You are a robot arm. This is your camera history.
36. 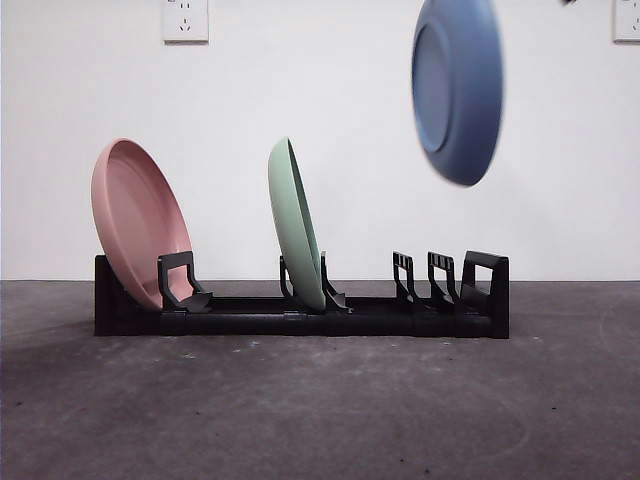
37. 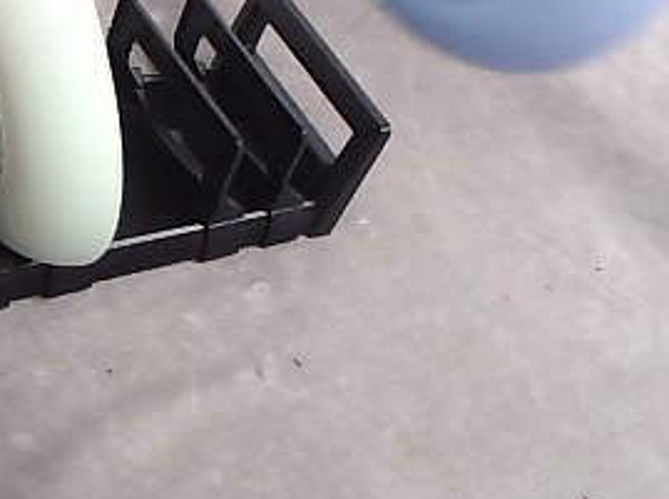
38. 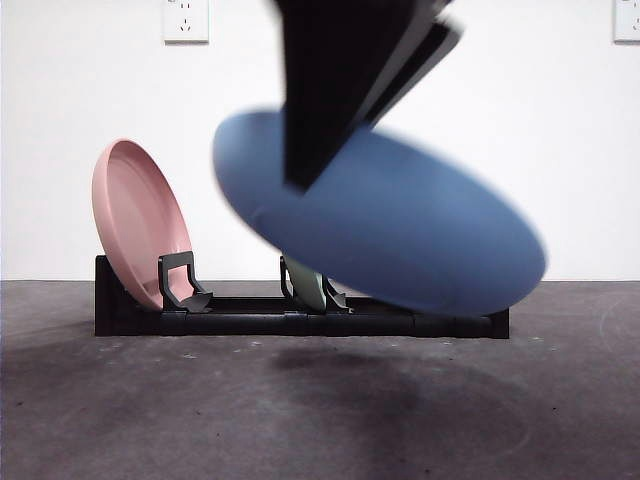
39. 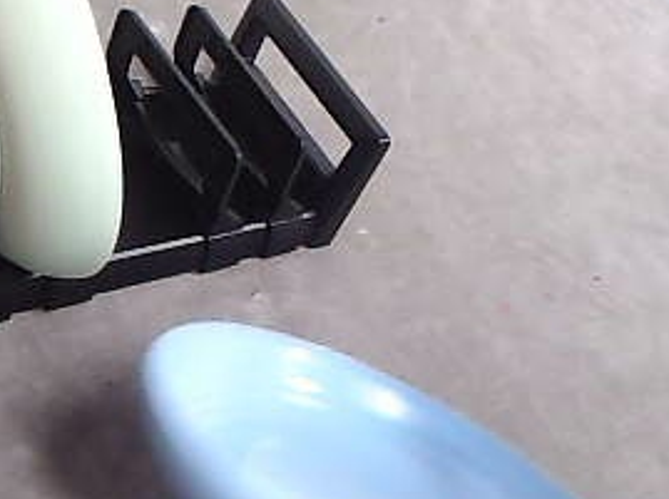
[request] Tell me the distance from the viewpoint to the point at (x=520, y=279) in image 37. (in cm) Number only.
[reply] 67.8
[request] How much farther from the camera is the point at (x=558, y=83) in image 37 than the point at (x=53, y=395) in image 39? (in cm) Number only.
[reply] 37.7
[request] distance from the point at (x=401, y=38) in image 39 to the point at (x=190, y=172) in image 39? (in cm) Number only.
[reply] 27.5
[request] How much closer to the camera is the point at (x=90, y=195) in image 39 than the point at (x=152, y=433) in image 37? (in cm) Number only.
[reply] 8.5
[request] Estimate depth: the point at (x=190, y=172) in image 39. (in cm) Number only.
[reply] 59.8
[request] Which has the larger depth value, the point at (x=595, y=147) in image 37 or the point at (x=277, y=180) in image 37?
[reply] point at (x=595, y=147) in image 37
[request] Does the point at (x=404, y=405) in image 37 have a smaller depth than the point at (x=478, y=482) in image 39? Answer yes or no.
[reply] no
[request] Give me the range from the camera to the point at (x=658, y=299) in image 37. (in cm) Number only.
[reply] 72.6
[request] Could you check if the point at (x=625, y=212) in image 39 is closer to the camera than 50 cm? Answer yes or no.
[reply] no
